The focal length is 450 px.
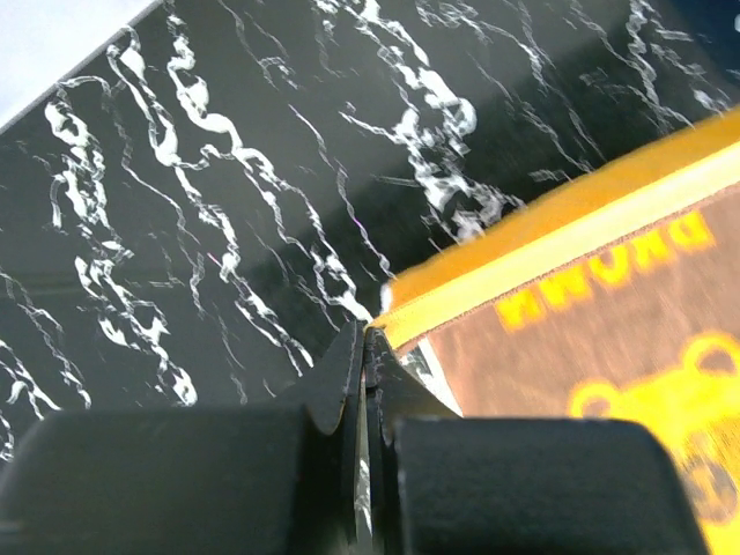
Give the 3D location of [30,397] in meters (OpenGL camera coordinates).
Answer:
(-0.286, -0.097, -0.374)

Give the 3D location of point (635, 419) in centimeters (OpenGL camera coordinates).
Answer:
(17.2, -9.0, -29.2)

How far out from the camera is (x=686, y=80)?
282 mm

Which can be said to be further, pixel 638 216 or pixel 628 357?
pixel 628 357

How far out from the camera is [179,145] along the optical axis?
1.123ft

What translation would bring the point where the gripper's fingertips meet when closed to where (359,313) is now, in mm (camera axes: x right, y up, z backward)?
(-7, -4, -174)

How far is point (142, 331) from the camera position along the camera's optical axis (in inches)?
13.92

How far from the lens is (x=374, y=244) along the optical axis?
0.32 metres

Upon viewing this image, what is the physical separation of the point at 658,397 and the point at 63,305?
0.45m

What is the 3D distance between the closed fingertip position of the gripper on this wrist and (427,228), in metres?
0.18

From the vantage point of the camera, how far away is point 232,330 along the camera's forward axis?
1.117 feet

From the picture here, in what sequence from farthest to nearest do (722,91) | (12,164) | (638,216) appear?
(12,164), (722,91), (638,216)

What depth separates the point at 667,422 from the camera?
287 mm

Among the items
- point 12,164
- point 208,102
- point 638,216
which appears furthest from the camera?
point 12,164

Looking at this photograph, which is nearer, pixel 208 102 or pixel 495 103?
pixel 495 103

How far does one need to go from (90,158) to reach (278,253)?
0.17 metres

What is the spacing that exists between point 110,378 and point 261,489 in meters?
0.39

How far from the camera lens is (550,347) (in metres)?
0.30

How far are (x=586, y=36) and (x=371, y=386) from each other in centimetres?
30.2

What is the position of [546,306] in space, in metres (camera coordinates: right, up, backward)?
(0.117, -0.017, -0.301)

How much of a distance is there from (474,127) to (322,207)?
0.12m

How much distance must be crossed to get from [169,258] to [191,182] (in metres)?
0.06

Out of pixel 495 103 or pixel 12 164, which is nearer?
pixel 495 103

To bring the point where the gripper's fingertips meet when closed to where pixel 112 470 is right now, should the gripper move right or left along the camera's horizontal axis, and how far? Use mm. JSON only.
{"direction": "left", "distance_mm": 17}

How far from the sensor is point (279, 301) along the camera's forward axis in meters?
0.33

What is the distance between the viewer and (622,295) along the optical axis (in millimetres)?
293

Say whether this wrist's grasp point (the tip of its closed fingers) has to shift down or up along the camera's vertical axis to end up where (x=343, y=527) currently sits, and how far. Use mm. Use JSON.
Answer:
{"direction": "down", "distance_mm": 21}
